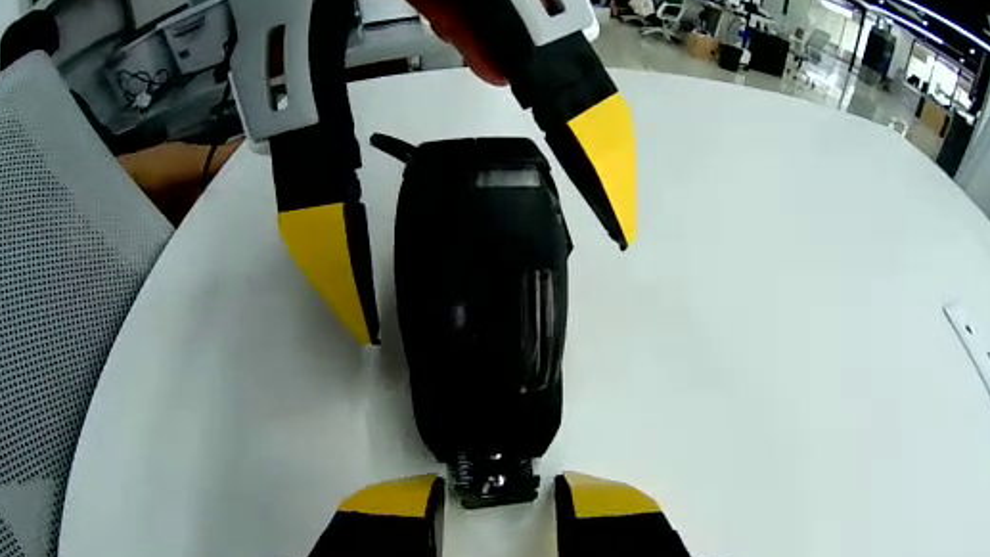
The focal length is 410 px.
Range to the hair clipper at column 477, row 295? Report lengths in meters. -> 0.101 m
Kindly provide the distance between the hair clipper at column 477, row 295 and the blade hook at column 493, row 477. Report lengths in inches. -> 2.2 in
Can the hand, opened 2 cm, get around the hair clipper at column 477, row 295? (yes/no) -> No
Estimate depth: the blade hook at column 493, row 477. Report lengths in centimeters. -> 11.3 cm
